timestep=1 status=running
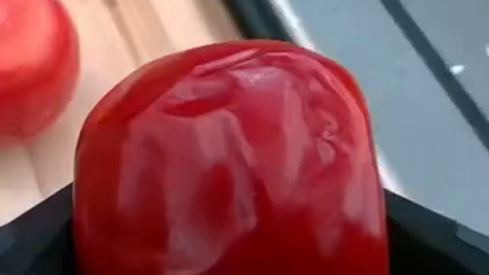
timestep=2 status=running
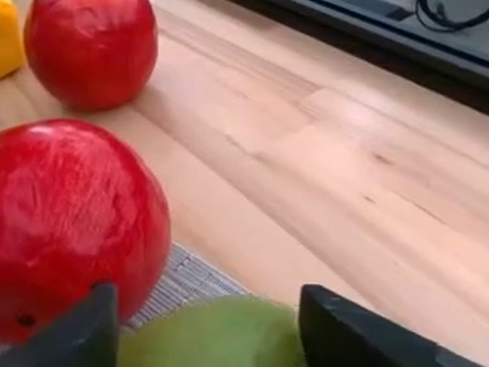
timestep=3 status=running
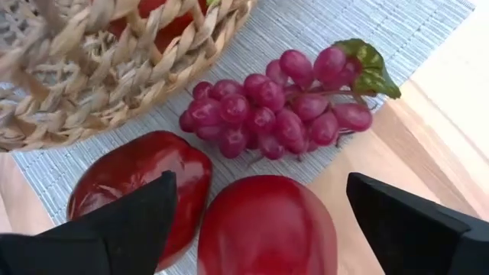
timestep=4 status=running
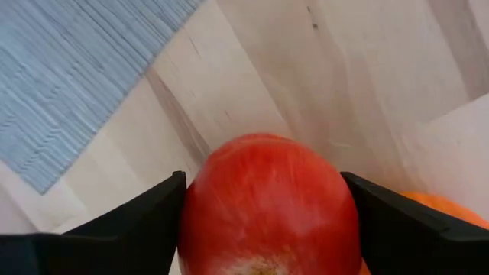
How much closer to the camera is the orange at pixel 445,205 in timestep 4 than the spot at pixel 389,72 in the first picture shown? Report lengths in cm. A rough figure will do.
123 cm
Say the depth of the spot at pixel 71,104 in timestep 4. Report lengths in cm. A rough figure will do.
roughly 14 cm
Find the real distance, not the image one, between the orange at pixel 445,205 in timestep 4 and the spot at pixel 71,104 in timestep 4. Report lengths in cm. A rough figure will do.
roughly 20 cm
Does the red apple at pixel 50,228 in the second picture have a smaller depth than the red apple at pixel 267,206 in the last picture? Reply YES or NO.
NO
